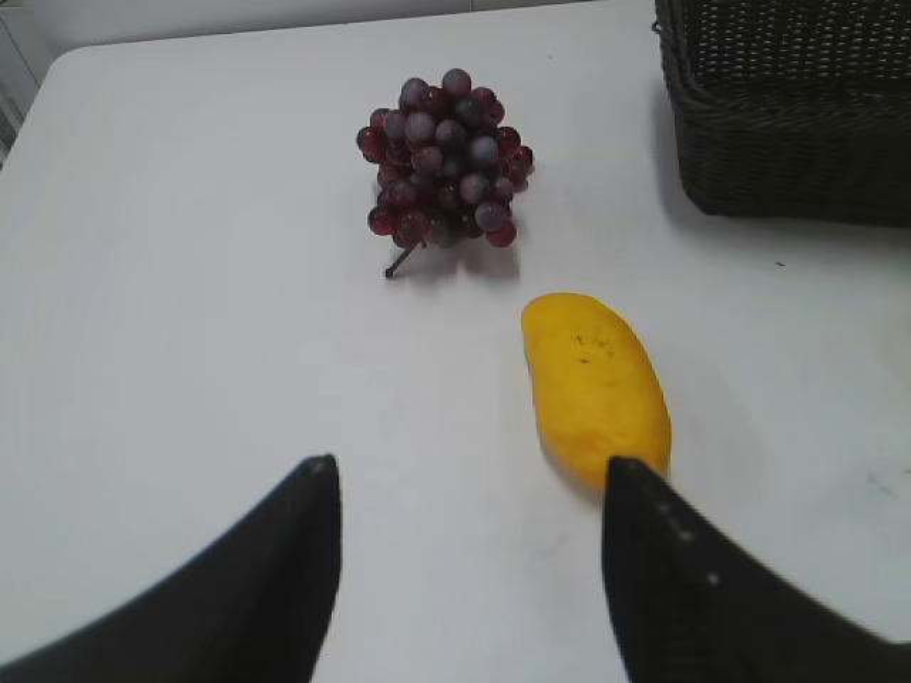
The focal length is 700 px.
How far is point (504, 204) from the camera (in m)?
0.404
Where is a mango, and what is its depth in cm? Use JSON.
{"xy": [594, 383], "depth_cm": 32.3}
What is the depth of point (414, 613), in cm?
30.6
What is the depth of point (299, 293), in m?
0.421
